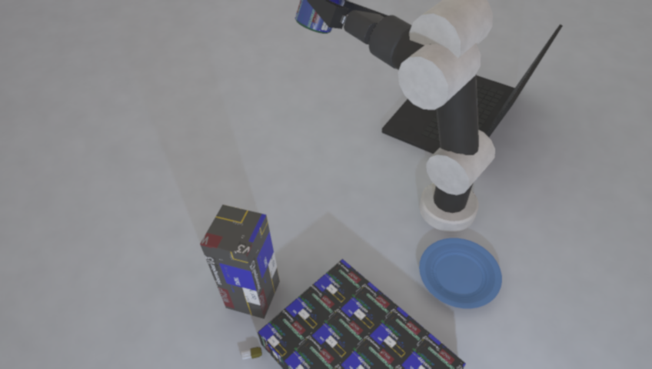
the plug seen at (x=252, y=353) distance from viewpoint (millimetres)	786
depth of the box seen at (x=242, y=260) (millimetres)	696
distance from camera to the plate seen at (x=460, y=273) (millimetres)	885
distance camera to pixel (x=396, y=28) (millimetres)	742
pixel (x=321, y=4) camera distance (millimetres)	797
